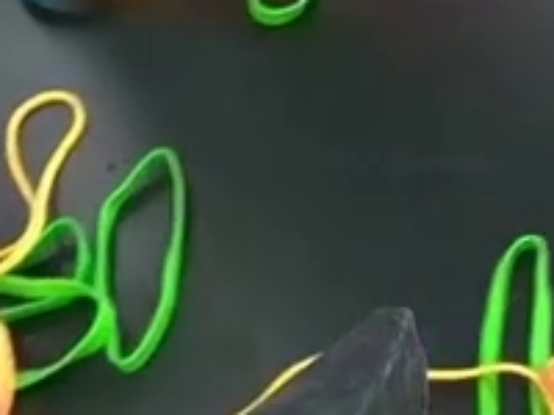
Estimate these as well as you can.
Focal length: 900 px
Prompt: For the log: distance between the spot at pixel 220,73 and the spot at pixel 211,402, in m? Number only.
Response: 0.135

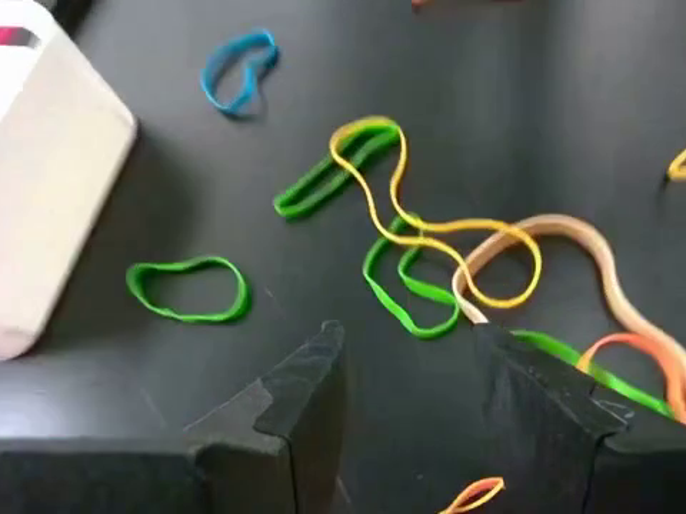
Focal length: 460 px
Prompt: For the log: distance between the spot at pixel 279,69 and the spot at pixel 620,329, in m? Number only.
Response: 0.252

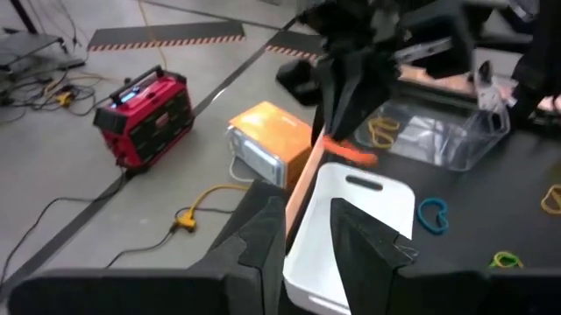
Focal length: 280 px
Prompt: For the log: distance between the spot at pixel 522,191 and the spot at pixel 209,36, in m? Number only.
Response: 2.969

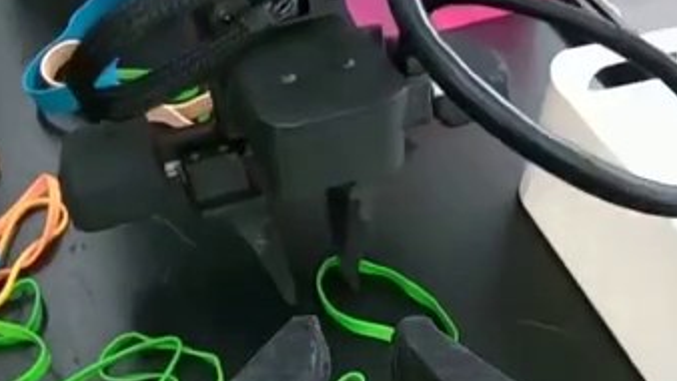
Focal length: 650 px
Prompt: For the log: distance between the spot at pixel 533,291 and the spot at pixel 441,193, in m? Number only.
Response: 0.074

